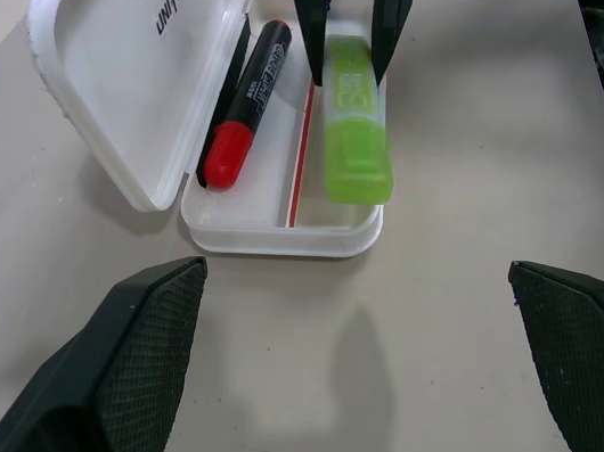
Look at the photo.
> If the green marker at (359,178) and the red marker at (235,132) swapped places, on which side of the red marker at (235,132) would the green marker at (359,178) then be in the image, left or right?
left
> Which side of the red marker at (235,132), left or right from the camera's view, is farther from the green marker at (359,178) for a hand to reach in?
left
